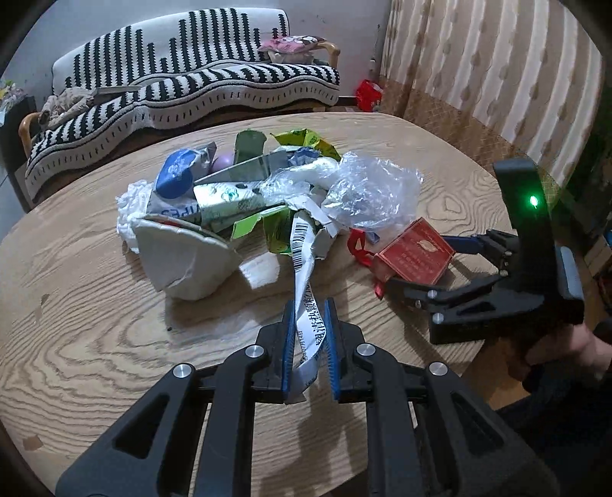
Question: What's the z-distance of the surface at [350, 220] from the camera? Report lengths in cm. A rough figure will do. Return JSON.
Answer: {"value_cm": 19}

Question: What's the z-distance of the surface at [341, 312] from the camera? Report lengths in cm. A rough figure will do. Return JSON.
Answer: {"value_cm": 18}

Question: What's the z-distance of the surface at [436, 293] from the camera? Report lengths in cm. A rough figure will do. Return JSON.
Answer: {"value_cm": 14}

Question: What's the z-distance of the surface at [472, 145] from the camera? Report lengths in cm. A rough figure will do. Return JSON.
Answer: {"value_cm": 145}

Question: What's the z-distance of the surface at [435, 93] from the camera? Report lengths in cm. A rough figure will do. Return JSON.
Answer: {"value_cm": 149}

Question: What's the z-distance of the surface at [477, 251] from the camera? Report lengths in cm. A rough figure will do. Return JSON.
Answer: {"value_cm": 19}

